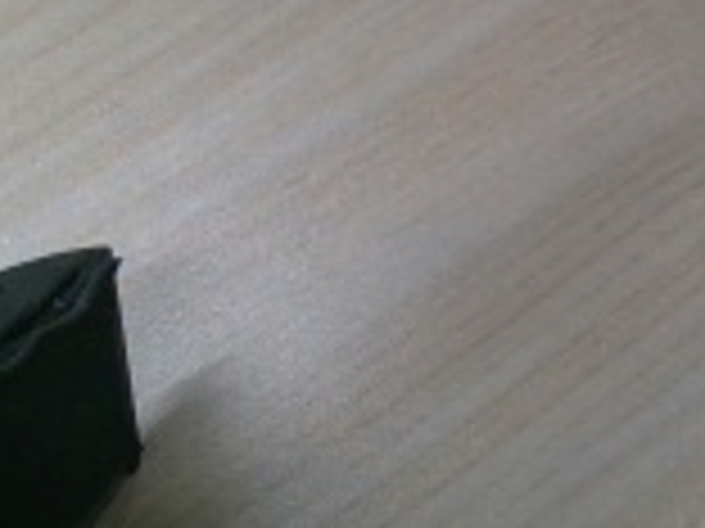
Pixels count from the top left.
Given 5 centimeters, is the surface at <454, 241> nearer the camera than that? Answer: no
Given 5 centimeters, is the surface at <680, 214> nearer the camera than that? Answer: no
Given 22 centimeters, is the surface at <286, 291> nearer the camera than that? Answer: yes
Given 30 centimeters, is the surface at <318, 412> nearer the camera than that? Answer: yes
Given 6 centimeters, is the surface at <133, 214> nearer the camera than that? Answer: no
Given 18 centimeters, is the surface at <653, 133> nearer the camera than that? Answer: yes
